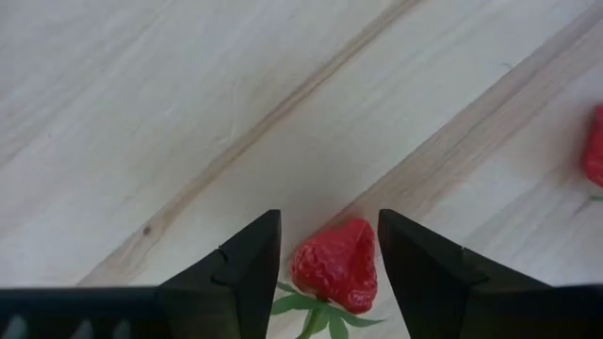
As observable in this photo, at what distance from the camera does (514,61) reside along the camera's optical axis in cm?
11.1

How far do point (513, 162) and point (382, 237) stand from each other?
0.215ft

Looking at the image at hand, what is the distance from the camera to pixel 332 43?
0.104 m

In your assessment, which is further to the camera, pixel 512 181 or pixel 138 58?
pixel 512 181

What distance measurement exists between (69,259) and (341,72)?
0.401 feet

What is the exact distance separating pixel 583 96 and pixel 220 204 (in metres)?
0.146

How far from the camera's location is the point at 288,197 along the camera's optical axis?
4.55 inches

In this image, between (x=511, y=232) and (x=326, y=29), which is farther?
(x=511, y=232)

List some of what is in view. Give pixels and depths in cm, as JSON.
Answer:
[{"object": "strawberry", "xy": [336, 266], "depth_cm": 10.4}]

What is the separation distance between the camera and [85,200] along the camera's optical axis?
10.9 cm

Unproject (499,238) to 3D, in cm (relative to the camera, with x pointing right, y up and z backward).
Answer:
(8.4, -2.8, -12.9)

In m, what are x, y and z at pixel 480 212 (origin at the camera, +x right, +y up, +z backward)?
(0.073, -0.017, -0.125)

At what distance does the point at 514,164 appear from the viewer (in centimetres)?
12.1

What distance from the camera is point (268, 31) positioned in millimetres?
101

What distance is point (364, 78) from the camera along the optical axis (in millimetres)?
108

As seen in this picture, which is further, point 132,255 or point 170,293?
point 132,255

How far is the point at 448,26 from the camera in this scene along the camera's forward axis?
0.347 ft

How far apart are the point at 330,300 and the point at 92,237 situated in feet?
0.296
